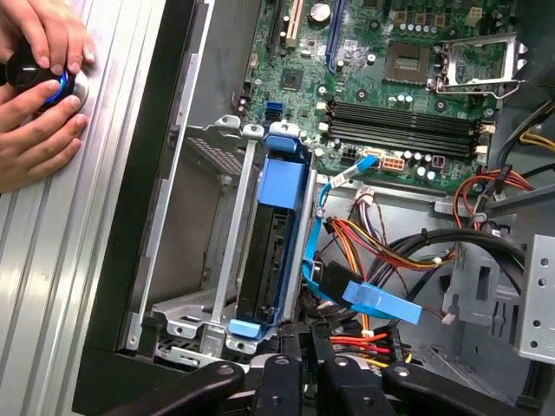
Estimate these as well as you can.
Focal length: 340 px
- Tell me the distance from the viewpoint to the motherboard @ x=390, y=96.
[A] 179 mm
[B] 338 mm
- B
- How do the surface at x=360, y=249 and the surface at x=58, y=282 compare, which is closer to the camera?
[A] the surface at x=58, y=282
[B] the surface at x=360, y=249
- B
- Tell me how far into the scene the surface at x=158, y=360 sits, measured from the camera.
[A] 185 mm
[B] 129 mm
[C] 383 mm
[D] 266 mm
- A
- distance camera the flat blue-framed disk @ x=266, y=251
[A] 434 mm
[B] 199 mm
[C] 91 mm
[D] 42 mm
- B
